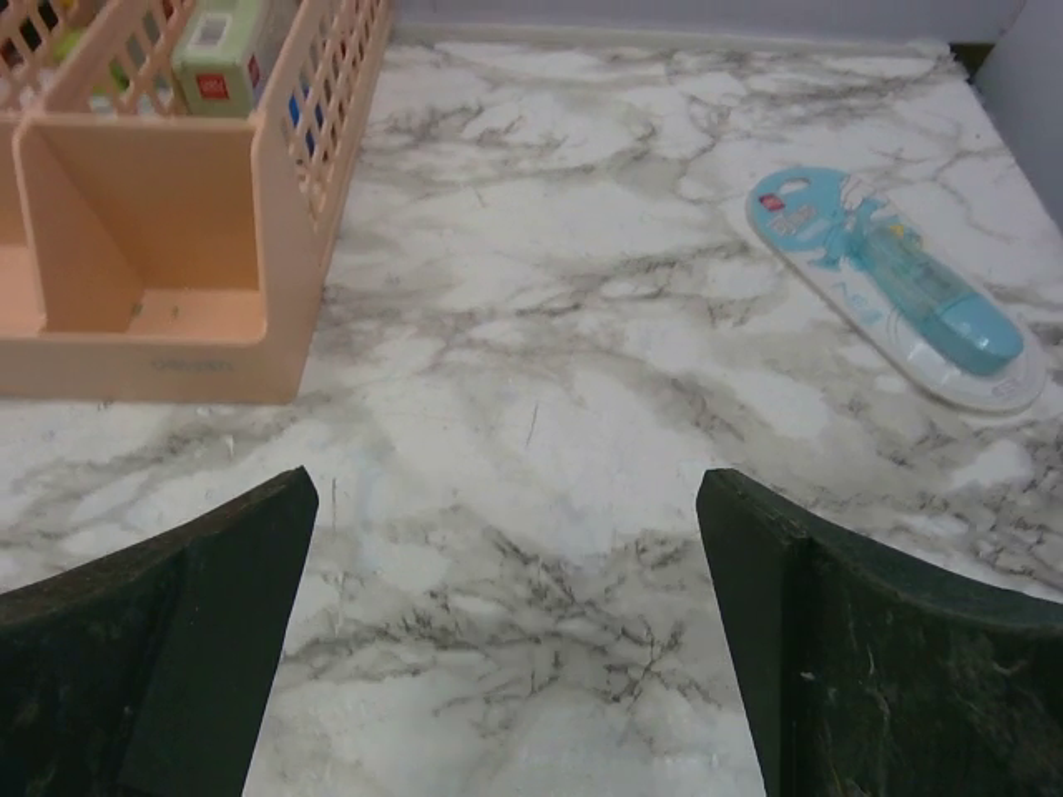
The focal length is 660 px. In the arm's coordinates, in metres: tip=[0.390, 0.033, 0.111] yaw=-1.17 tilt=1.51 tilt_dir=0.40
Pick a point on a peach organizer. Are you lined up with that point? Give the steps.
Peach organizer: at (168, 236)
Where the gripper would land, going straight down: (507, 615)
Gap right in the image ~ -0.143 m
Gap up in the image ~ 0.146 m
Image right, in the arm's axes = (cos(yaw), sin(yaw)) = (cos(-1.17), sin(-1.17)) = (0.390, -0.921)
Image up, in the arm's axes = (-sin(yaw), cos(yaw)) = (0.921, 0.390)
Move = gap right * image right + gap up * image up = -0.143 * (0.390, -0.921) + 0.146 * (0.921, 0.390) = (0.079, 0.189) m
Target = tip + move = (0.390, 0.033) + (0.079, 0.189) = (0.469, 0.222) m
Length of the move = sqrt(0.079**2 + 0.189**2) = 0.205 m
Lined up (within 0.02 m)? 0.205 >= 0.02, so no
